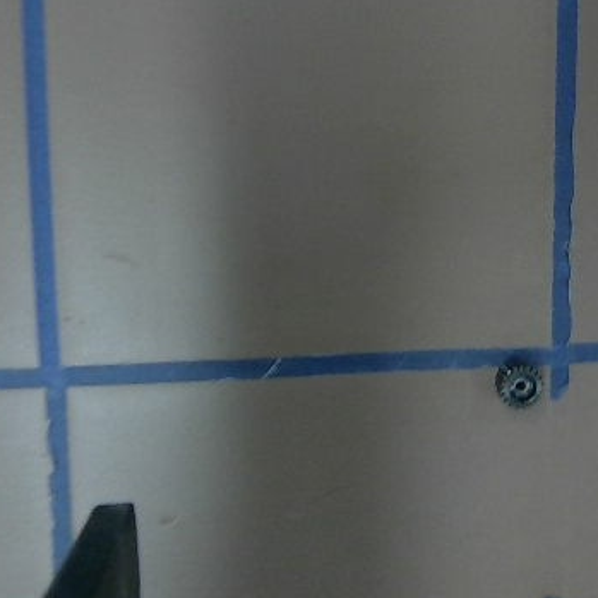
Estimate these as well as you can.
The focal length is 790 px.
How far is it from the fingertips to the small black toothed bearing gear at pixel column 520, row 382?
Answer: 10 inches
